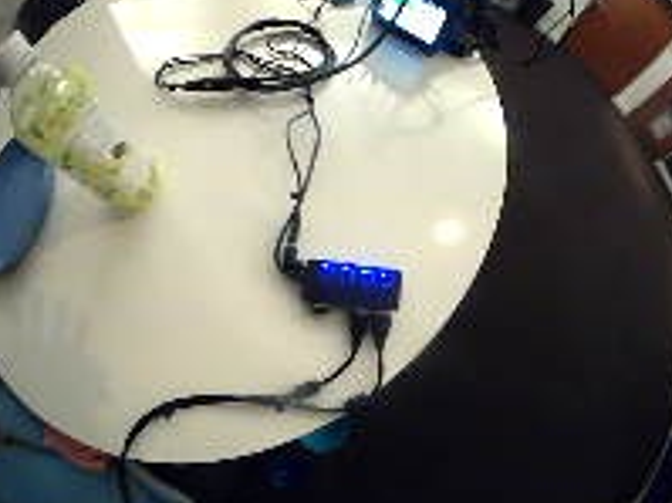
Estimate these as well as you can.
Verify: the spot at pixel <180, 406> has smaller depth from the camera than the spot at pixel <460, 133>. Yes
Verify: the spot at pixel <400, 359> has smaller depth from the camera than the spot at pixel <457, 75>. Yes
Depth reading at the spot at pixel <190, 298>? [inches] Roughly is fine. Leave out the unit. 9
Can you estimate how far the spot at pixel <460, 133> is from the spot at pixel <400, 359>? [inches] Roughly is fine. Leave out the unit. 12
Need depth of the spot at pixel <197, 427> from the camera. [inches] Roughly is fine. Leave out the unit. 8
